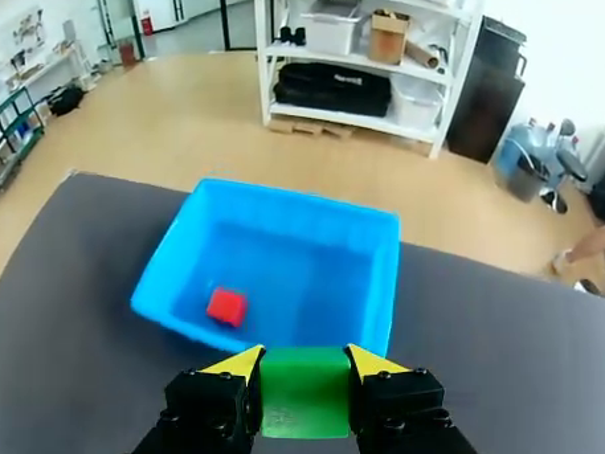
What's the distance to point (204,39) from the camera position, in meters? Format: JSON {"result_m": 2.87}
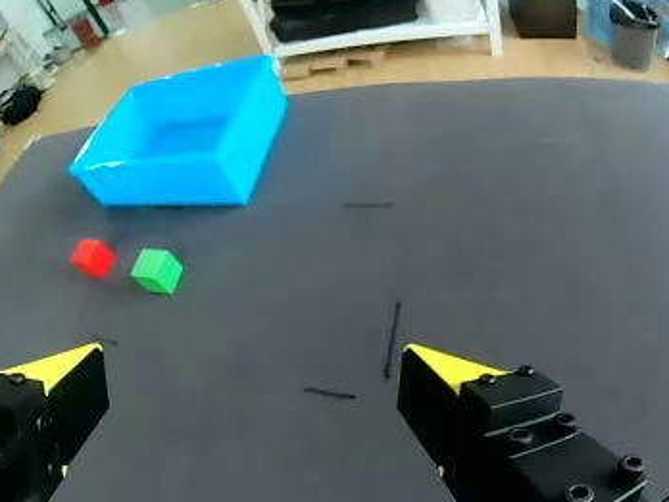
What's the distance to point (20,206) from the camera position, in meters? Format: JSON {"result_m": 0.53}
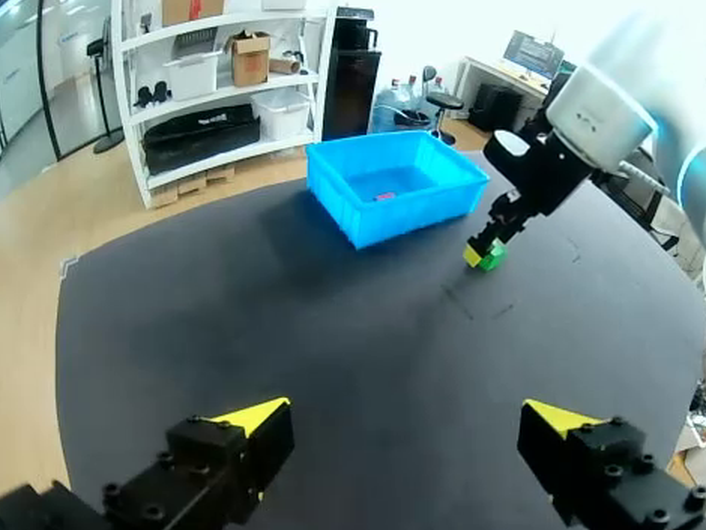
What's the distance to point (431,42) from the camera position, in meters? Format: JSON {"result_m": 2.04}
